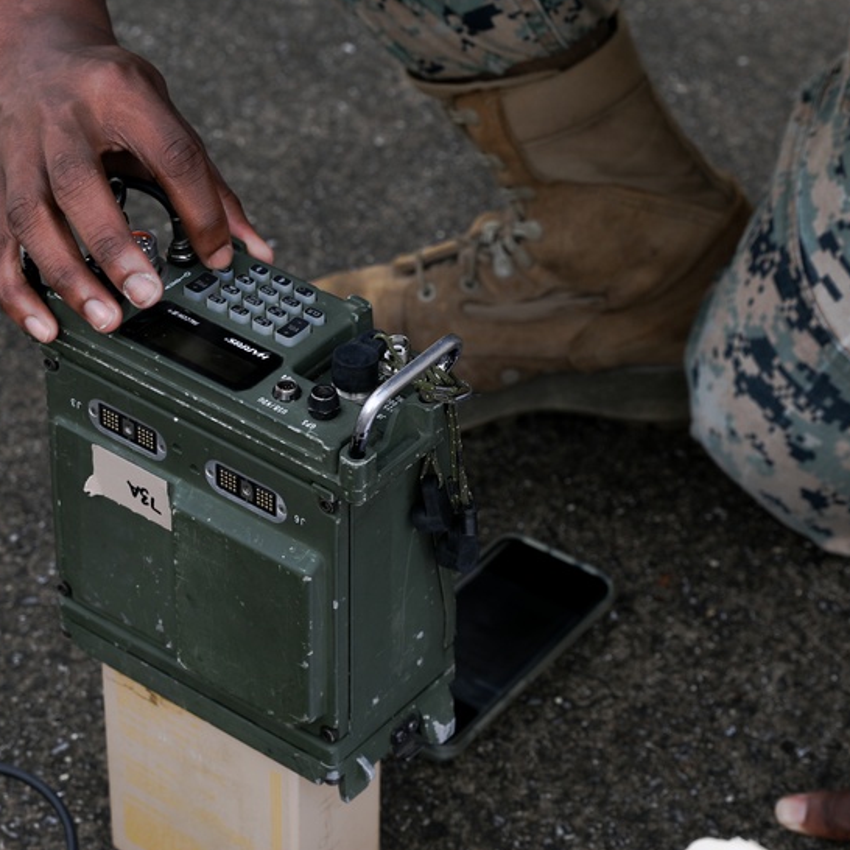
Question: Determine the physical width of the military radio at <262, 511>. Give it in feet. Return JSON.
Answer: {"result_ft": 0.7}

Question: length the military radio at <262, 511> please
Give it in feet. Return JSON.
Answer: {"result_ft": 1.0}

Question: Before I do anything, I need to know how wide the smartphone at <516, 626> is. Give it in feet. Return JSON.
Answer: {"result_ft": 0.2}

